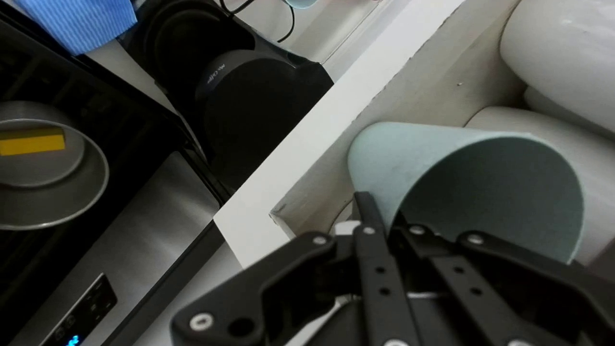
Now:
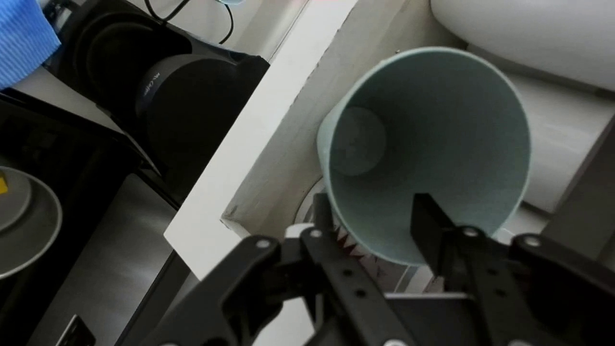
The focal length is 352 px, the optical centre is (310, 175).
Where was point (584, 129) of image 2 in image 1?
out of view
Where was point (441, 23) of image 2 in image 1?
[507, 63]
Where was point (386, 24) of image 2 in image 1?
[454, 58]
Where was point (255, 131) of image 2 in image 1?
[314, 139]
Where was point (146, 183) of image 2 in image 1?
[187, 163]
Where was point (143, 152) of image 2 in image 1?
[193, 134]
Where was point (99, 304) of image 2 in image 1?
[125, 268]
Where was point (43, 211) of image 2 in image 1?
[92, 171]
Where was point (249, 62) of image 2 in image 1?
[308, 67]
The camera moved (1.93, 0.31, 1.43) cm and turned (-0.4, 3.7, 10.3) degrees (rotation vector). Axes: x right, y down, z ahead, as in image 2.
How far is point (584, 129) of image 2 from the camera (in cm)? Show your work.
Same point in image 1: out of view, so can't triangulate
Estimated depth ~ 24.9 cm
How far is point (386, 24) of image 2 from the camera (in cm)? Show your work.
Same point in image 1: (454, 58)
Lens distortion: small
Corrected for the turn = (454, 58) rotated by (0.4, -3.7, -10.3) degrees = (406, 36)
Disparity in x = 406 - 386 = 20 px
Pixels from centre = 406 - 310 = 96 px
Depth = (focal length * move right - pixels from centre * move ahead) / disparity = (352 * 1.93 - 96 * 1.43) / 20 = (679.36 - 137.28) / 20 = 542.08 / 20 = 27.1 cm
